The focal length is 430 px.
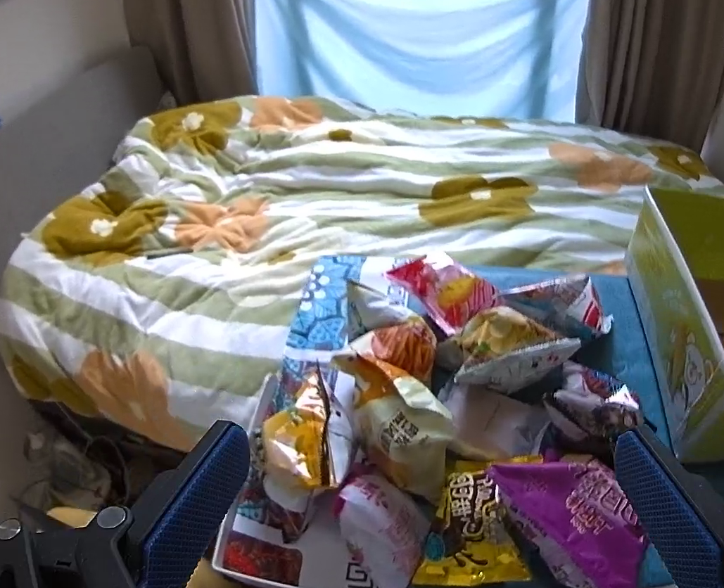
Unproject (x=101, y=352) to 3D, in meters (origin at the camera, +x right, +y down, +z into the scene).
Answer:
(-0.543, 0.112, 0.775)

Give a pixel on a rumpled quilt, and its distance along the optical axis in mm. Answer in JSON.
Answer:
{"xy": [295, 190], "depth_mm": 1105}

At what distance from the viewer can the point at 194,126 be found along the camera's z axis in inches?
47.14

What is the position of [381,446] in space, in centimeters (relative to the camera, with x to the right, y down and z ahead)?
(1.3, 11.5, 31.5)

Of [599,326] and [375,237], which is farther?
[375,237]

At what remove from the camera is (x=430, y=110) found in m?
1.601

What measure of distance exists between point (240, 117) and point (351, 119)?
1.189 ft

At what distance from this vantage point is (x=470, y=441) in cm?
35.7

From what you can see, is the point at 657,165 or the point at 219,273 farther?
the point at 657,165

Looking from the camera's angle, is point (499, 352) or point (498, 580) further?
point (499, 352)

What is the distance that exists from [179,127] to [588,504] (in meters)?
1.350

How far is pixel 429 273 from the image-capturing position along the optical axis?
459 mm

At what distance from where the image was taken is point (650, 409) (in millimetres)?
370

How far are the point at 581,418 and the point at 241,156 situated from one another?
3.843ft

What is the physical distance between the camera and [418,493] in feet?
1.049

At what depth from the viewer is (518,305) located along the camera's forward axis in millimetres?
414

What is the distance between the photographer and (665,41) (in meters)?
1.107

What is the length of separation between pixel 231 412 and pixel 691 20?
1848 millimetres
